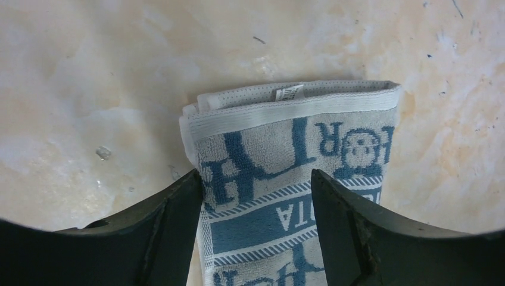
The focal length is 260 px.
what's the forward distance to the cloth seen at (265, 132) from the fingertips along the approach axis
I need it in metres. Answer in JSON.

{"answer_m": 0.013}

